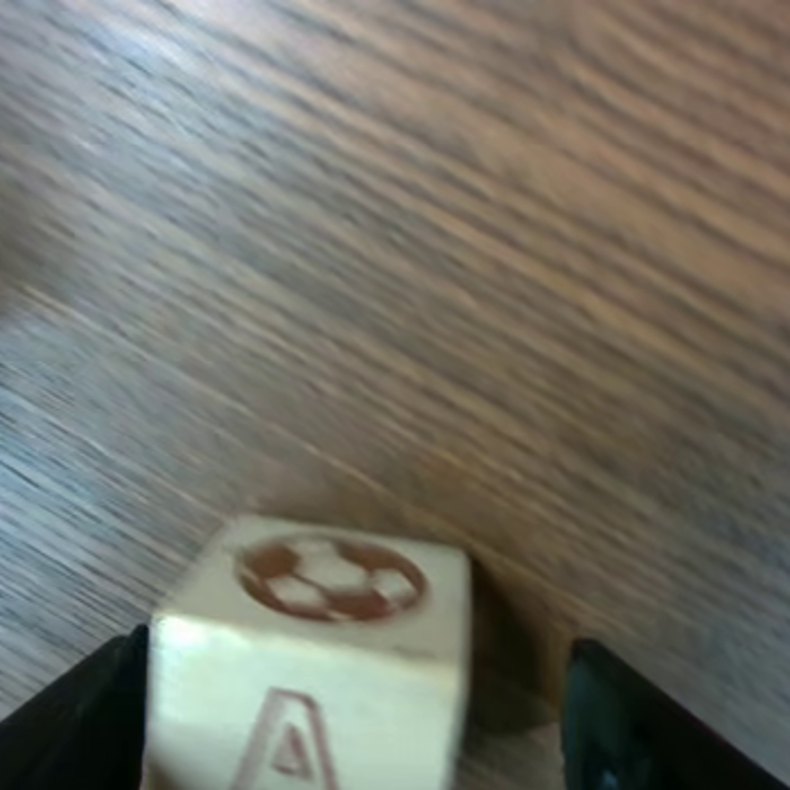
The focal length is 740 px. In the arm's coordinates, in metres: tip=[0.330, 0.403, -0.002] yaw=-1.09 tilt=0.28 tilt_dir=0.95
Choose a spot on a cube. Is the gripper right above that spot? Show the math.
Cube: at (308, 676)
Where the gripper would land: (355, 672)
Gap right in the picture: about -0.002 m
Gap up in the picture: about 0.013 m
Picture right, in the arm's axes = (cos(yaw), sin(yaw)) = (cos(-1.09), sin(-1.09)) = (0.462, -0.887)
Picture up, in the arm's axes = (-sin(yaw), cos(yaw)) = (0.887, 0.462)
Move = gap right * picture right + gap up * picture up = -0.002 * (0.462, -0.887) + 0.013 * (0.887, 0.462) = (0.011, 0.008) m
New position = tip + move = (0.330, 0.403) + (0.011, 0.008) = (0.341, 0.411) m
Length of the move = sqrt(0.011^2 + 0.008^2) = 0.014 m
Lined up (within 0.02 m)? 0.014 < 0.02, so yes
